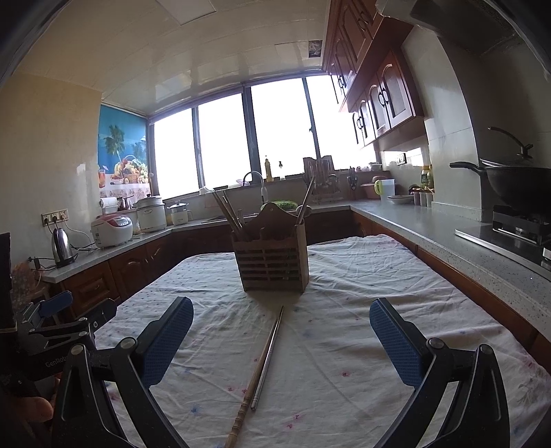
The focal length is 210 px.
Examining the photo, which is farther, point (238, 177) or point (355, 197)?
point (238, 177)

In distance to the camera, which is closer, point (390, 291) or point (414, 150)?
point (390, 291)

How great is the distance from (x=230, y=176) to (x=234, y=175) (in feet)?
0.161

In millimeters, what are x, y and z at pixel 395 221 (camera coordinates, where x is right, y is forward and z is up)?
(397, 651, 51)

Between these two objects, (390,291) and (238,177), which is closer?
(390,291)

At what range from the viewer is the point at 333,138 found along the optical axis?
1.917m

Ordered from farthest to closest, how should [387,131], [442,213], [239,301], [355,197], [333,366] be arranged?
[355,197] > [387,131] > [442,213] > [239,301] > [333,366]

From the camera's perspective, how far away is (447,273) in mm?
329

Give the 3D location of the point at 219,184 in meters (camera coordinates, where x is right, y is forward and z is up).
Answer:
(-0.623, 2.096, 0.533)

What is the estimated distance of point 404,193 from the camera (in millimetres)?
1425

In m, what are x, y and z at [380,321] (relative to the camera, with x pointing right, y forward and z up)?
(0.050, 0.092, -0.043)

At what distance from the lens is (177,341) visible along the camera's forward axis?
0.083 metres

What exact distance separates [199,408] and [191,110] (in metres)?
2.557

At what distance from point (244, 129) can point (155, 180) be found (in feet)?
3.810

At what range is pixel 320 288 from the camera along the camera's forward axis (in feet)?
1.322

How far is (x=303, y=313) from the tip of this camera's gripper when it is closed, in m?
0.223

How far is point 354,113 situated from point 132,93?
2206 mm

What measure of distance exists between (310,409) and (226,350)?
0.487 feet

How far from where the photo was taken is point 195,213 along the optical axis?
1976mm

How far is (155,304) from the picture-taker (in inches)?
15.85

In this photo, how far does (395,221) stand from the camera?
25.63 inches

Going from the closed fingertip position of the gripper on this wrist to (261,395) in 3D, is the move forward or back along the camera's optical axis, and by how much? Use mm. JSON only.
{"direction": "forward", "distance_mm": 49}

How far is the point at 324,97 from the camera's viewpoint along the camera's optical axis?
6.030 ft

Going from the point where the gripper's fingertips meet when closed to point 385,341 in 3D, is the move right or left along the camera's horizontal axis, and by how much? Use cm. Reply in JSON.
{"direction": "right", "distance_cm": 5.0}

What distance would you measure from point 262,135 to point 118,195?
61.00 inches

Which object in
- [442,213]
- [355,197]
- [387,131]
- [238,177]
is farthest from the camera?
[238,177]

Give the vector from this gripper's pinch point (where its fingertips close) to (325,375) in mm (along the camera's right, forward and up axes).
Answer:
(50, 66, -118)
